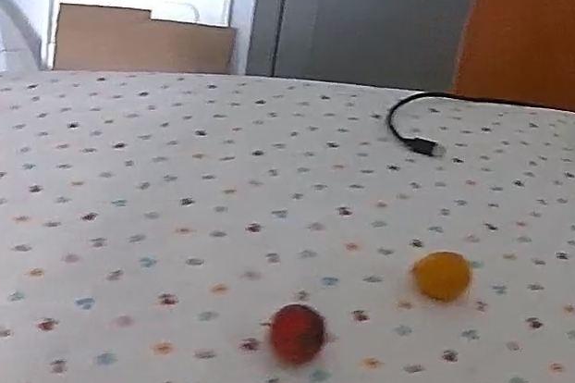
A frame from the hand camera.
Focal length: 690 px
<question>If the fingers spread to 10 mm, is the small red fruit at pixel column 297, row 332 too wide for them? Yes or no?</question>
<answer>yes</answer>
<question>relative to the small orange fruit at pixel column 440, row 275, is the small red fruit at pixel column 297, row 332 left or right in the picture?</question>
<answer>left</answer>
